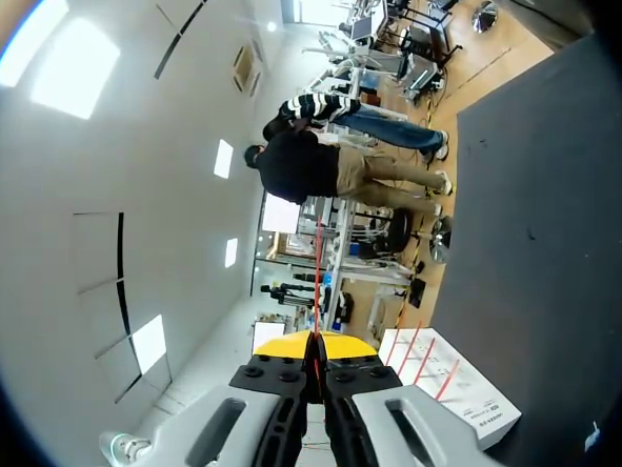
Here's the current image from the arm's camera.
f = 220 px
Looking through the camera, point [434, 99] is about 1.7 m away.
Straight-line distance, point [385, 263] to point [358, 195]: 1.1 m.
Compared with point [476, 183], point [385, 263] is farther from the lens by 2.0 m.
